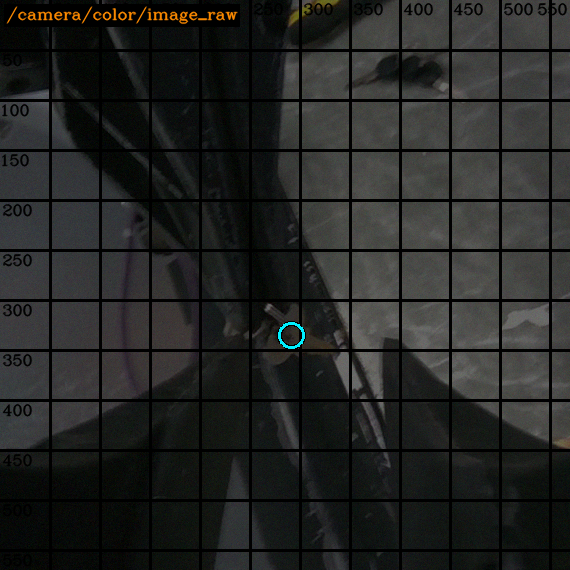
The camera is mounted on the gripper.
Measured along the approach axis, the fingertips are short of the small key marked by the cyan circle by 0.6 centimeters.
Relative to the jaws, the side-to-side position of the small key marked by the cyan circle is 0.6 centimeters to the left.
